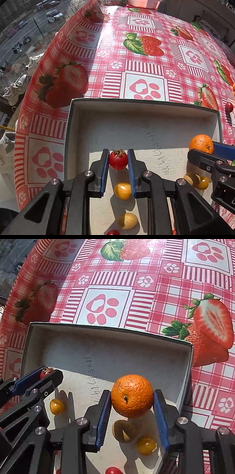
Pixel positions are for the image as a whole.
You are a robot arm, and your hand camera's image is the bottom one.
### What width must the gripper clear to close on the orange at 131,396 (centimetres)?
3.4 cm.

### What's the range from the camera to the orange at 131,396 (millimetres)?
106 mm.

